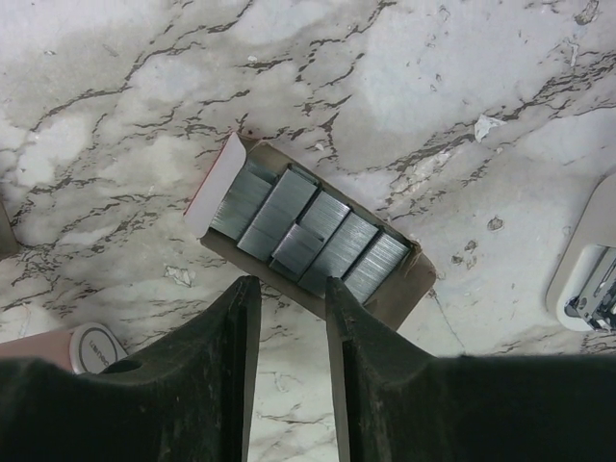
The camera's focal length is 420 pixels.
Operator: Which is the more faraway one, the spot at <314, 430> or the spot at <97, 45>?
Robot: The spot at <314, 430>
Operator: distance from camera to the spot at <209, 316>?
Robot: 10.5cm
Operator: How far is the spot at <211, 411> from me, looking through this camera?
Robot: 7.4cm
Operator: what depth is the spot at <392, 437> at
Robot: 4.6cm
